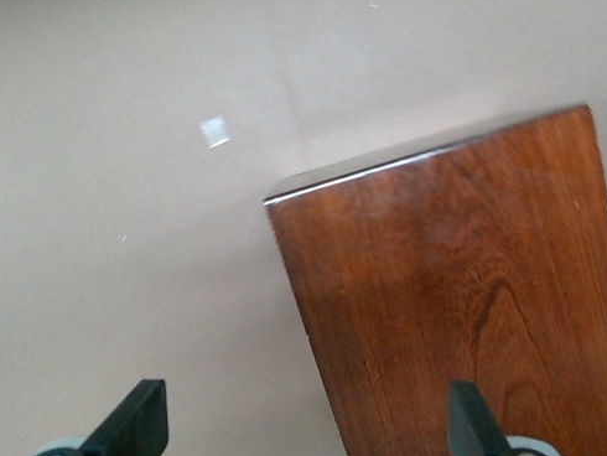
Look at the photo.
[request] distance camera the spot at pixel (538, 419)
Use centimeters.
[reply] It's 38.8 cm away.
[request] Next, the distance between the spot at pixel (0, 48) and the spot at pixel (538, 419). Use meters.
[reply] Roughly 0.665 m in a straight line.
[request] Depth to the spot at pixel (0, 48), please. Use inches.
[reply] 21.8 in or so.
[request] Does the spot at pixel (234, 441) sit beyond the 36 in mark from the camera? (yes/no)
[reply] no
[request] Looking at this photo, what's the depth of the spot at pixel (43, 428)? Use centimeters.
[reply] Around 63.0 cm.
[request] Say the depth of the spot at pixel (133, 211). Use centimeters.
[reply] The spot at pixel (133, 211) sits about 58.1 cm away.
